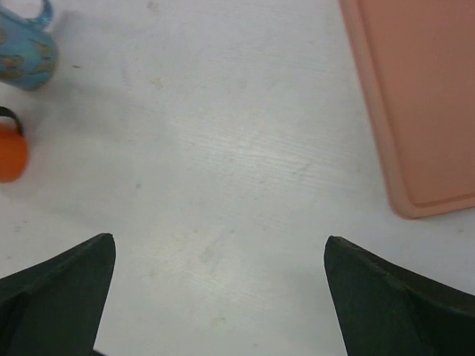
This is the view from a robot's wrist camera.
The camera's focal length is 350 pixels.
**Question:** Robot, how far are your fingertips from the blue mug at pixel (16, 45)?
**Answer:** Around 40.6 centimetres to the blue mug at pixel (16, 45).

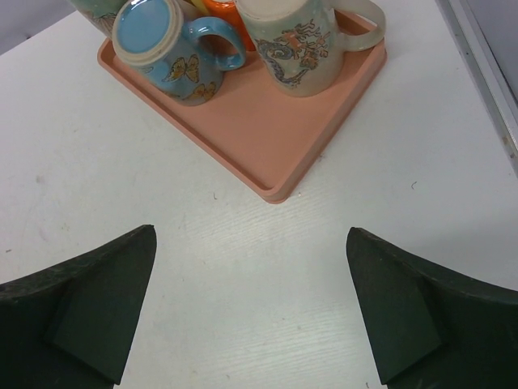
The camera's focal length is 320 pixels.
**Question:** Robot, how far are your fingertips from the tray at pixel (267, 138)?
**Answer:** Around 25.9 centimetres to the tray at pixel (267, 138).

